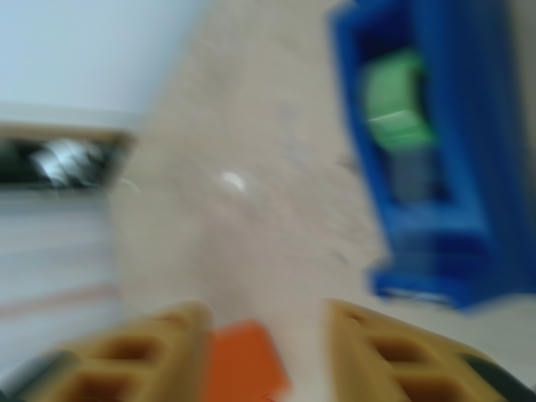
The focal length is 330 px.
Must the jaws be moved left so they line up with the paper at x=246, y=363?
Yes.
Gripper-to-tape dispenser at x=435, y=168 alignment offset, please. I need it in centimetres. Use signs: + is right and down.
(7.1, -2.1)
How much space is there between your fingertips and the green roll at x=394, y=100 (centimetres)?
9.7
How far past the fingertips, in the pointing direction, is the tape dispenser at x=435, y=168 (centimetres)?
6.4
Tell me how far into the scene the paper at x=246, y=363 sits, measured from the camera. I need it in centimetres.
30.8
